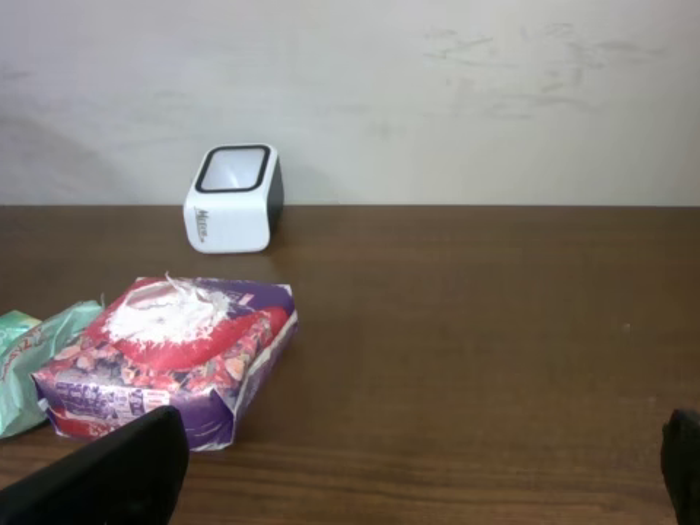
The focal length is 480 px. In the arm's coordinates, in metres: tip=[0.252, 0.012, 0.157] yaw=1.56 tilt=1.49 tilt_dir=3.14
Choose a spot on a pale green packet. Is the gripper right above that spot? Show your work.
Pale green packet: at (0, 410)
Where the gripper would land: below the picture
Offset right in the picture ≈ -0.257 m
Offset up in the picture ≈ 0.133 m
Picture right, in the arm's axes = (cos(yaw), sin(yaw)) = (cos(1.56), sin(1.56)) = (0.011, 1.000)
Picture up, in the arm's axes = (-sin(yaw), cos(yaw)) = (-1.000, 0.011)
Move = offset right · picture right + offset up · picture up = -0.257 · (0.011, 1.000) + 0.133 · (-1.000, 0.011) = (-0.136, -0.256) m
Goal = tip + move = (0.252, 0.012) + (-0.136, -0.256) = (0.116, -0.244) m
Distance to move = √((-0.136)² + (-0.256)²) = 0.290 m
Lined up (within 0.02 m)? 0.290 ≥ 0.02, so no
